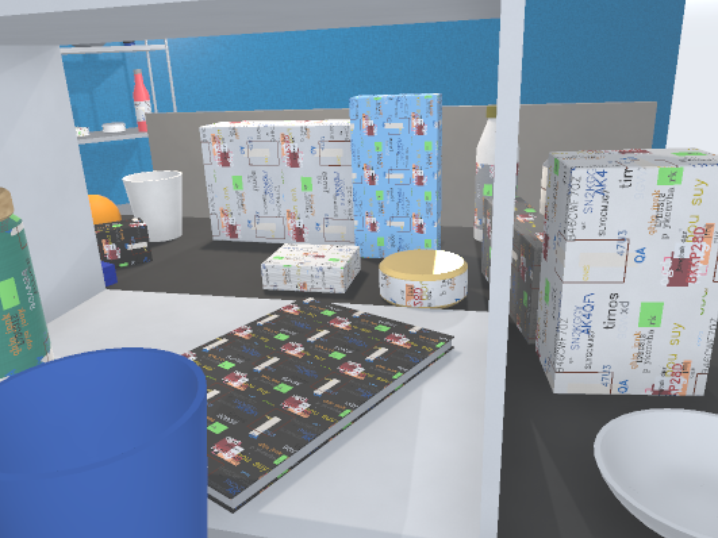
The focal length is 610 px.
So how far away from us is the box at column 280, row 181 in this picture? The box at column 280, row 181 is at a depth of 76.3 cm.
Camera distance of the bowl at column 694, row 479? The depth at the bowl at column 694, row 479 is 33.1 cm.
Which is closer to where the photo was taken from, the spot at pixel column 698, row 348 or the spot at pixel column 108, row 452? Comparing the spot at pixel column 698, row 348 with the spot at pixel column 108, row 452, the nearer to the camera is the spot at pixel column 108, row 452.
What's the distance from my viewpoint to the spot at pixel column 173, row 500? The distance between the lens and the spot at pixel column 173, row 500 is 20.4 cm.
